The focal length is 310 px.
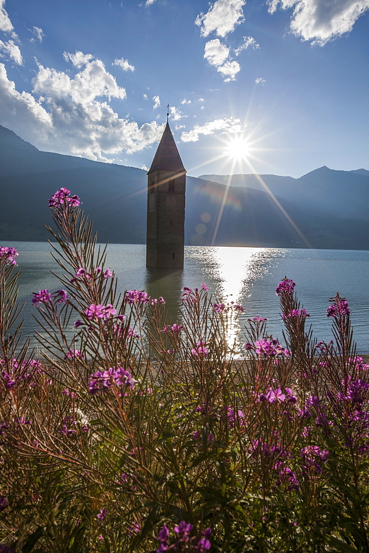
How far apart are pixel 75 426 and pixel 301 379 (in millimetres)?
1906

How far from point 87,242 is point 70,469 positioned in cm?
103

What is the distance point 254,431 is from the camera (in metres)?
1.99

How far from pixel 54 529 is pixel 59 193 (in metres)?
1.61

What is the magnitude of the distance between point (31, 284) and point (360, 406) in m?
27.4

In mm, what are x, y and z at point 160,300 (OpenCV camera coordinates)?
(-252, 246, 3299)

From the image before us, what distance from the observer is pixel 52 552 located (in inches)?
56.5

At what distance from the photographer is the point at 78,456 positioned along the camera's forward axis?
1719mm

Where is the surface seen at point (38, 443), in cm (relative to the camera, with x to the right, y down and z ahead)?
(-66, 76, 143)

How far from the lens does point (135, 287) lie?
80.7 ft

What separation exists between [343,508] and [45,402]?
2438mm

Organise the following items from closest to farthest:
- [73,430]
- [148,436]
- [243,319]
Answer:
[148,436], [73,430], [243,319]

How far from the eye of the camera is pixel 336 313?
2234mm

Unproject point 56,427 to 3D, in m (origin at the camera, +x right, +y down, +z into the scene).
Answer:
(-0.84, 0.98, 2.05)

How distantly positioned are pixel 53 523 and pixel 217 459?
2.69 ft

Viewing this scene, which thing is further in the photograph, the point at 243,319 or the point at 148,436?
the point at 243,319

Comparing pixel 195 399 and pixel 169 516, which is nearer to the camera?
pixel 169 516

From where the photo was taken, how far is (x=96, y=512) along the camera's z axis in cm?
165

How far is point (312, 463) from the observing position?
1724 millimetres

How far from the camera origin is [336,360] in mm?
2469

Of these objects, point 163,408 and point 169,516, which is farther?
point 163,408

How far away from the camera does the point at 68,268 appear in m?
41.3

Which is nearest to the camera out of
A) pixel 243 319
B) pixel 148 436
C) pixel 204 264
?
pixel 148 436
